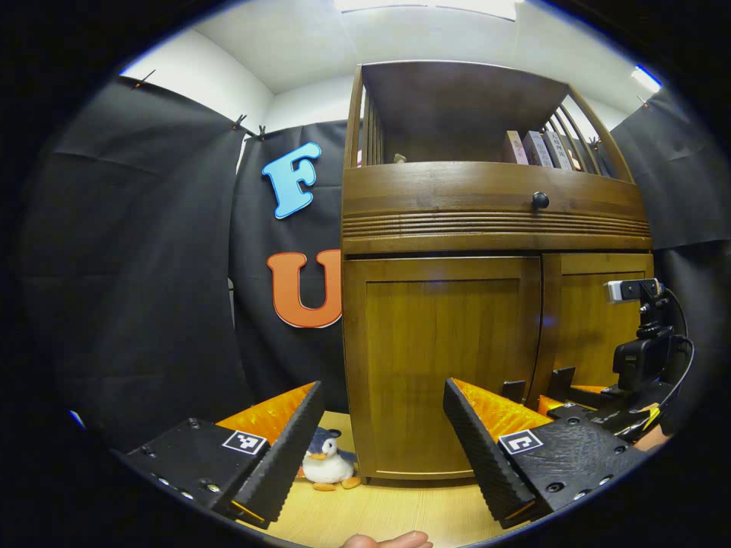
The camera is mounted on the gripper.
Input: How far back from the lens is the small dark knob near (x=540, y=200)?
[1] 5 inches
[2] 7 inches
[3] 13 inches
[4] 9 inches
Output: 4
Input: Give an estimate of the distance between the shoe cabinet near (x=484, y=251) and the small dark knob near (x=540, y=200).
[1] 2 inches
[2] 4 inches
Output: 2
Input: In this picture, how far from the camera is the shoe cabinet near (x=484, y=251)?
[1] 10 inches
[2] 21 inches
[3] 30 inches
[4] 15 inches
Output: 1
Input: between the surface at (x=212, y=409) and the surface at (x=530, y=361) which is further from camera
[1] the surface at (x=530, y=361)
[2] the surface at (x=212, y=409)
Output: 2
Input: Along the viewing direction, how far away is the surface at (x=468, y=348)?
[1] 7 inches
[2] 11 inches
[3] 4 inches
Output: 2
